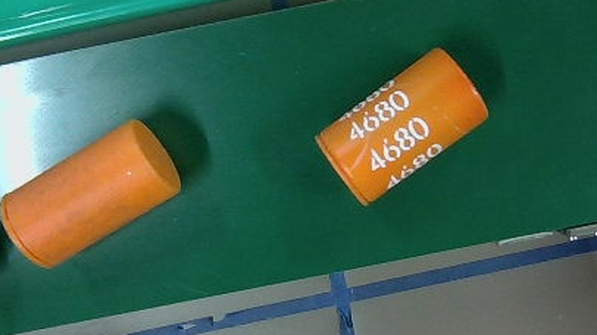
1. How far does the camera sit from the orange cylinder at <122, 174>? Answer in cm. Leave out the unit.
35.2
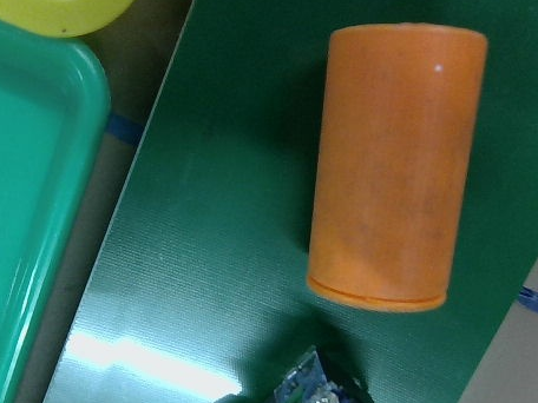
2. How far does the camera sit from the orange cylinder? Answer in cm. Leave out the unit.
14.7
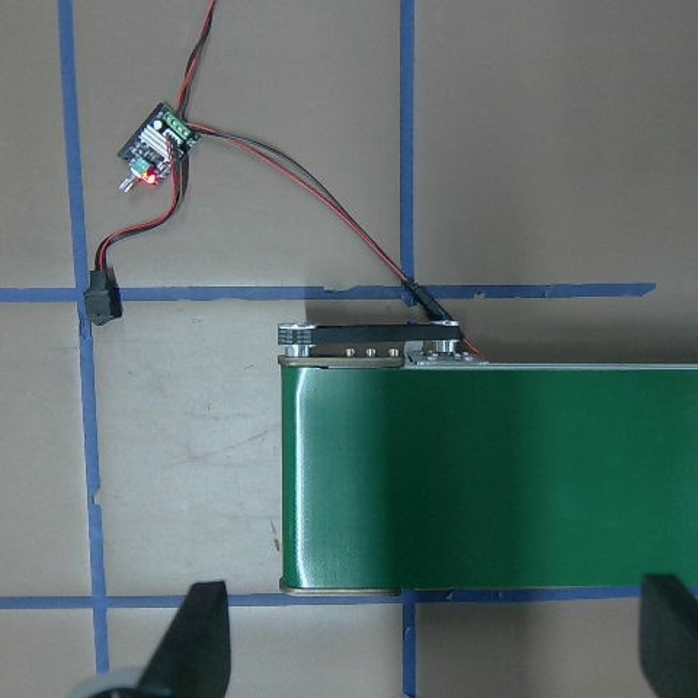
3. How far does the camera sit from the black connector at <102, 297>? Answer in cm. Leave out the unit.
48.0
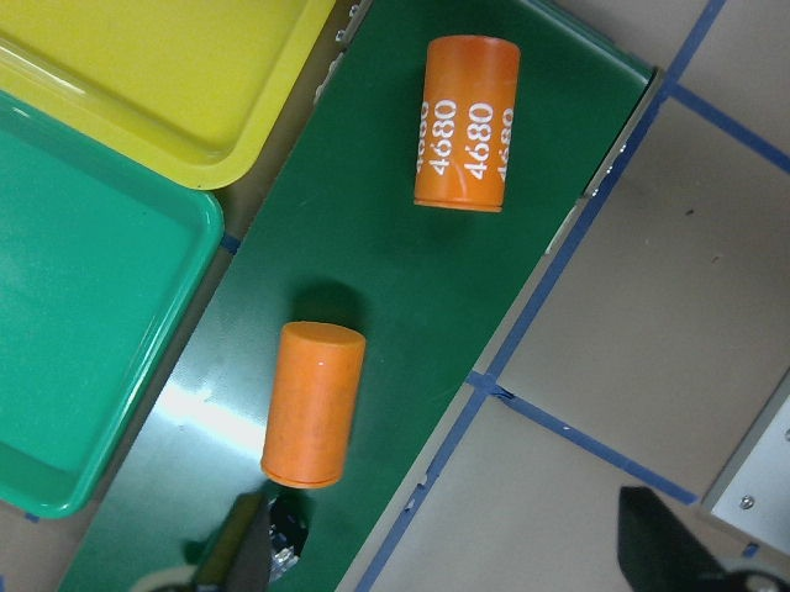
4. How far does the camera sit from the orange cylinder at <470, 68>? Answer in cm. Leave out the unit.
26.8
